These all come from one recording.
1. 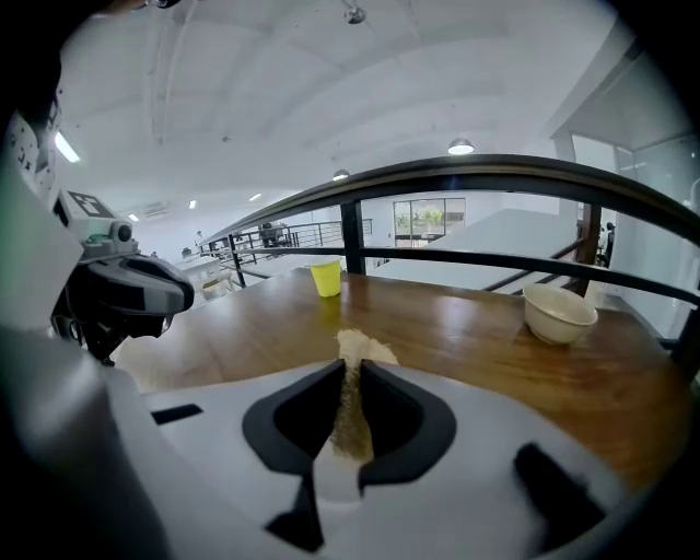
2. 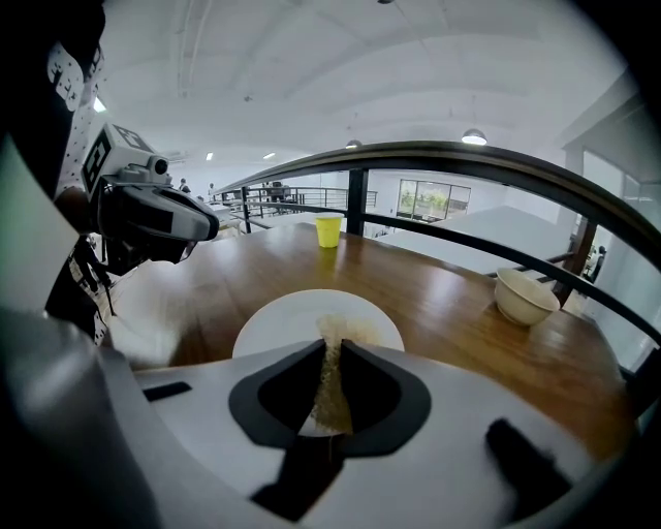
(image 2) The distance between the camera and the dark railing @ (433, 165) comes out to 32.9 centimetres.
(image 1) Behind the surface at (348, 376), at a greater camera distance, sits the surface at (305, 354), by 9.0 centimetres.
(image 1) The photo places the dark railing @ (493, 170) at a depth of 24.9 centimetres.
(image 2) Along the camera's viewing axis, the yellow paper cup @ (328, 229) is 35.7 centimetres out.
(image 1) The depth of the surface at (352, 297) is 33.9 centimetres.
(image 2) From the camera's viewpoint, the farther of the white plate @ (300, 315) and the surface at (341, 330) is the white plate @ (300, 315).
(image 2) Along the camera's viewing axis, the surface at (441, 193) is 417.5 centimetres out.
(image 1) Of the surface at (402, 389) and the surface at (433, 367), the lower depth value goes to the surface at (402, 389).
